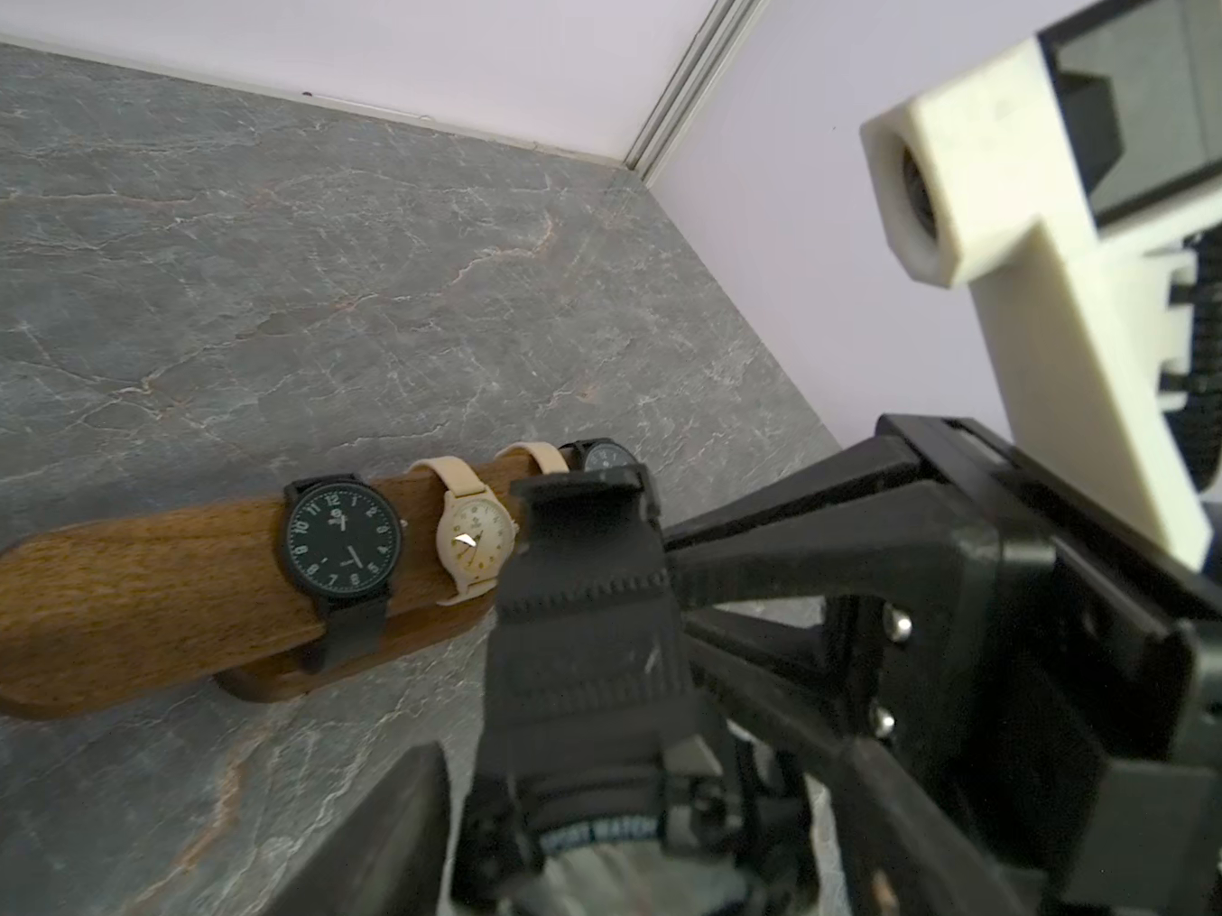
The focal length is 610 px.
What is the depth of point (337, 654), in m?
0.214
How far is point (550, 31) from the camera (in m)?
0.620
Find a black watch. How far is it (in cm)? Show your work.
Pixel: (343, 539)
Opposite edges: (326, 475), (365, 654)
Size in pixels = sqrt((365 - 326)^2 + (654 - 475)^2) = 183 px
Actual size ≈ 6.2 cm
Distance from the camera = focal length * actual size / size in pixels = 610 * 6.2 / 183 = 20.7 cm
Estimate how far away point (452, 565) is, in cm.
23.5
